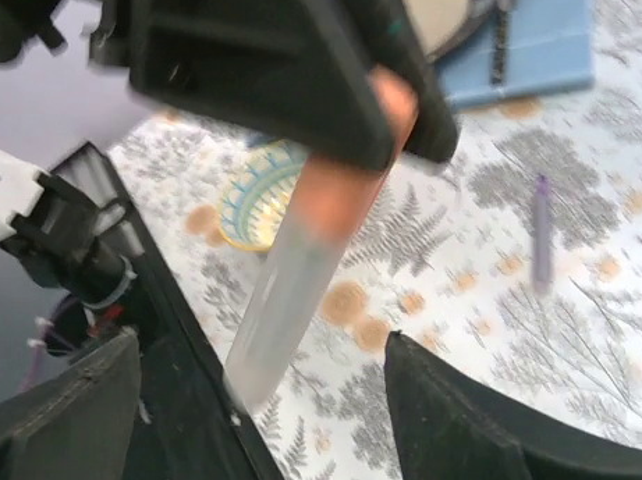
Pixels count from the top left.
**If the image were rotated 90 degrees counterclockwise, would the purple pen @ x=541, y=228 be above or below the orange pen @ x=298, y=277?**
above

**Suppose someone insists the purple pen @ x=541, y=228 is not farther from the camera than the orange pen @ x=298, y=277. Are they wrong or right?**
wrong

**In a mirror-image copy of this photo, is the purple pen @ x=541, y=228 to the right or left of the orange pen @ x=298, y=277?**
left

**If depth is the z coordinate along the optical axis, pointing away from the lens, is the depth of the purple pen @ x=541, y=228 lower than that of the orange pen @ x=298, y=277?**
no

